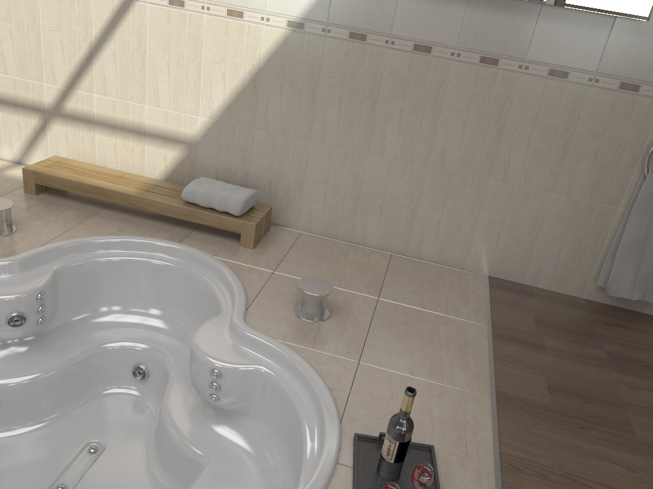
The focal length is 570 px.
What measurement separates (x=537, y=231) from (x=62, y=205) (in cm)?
240

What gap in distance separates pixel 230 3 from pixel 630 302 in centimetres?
244

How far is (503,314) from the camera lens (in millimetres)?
2605

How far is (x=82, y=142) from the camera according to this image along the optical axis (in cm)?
318

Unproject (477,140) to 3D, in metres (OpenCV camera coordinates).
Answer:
(0.72, -0.49, 2.68)

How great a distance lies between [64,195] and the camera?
3.03m

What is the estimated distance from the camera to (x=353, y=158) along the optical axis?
2855 mm

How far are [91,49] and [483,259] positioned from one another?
2.31 meters

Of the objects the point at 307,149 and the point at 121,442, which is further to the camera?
the point at 307,149

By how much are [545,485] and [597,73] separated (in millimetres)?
1729

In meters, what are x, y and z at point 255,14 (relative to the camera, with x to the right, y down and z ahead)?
(-0.34, -1.09, 2.69)

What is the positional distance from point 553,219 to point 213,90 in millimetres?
1812

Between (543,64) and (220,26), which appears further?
(220,26)

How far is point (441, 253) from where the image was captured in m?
2.95

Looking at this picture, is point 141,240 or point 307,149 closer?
point 141,240

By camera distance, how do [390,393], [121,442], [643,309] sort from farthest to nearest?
[643,309] → [121,442] → [390,393]

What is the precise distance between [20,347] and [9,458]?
0.45m

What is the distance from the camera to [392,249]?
3.00 meters

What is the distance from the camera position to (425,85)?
2.64 m

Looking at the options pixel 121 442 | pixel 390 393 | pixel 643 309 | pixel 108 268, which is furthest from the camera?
pixel 643 309

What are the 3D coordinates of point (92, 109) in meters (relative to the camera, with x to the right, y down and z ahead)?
(-1.27, -0.74, 3.08)

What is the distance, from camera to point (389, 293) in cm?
262

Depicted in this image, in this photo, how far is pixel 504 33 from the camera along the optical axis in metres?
2.47
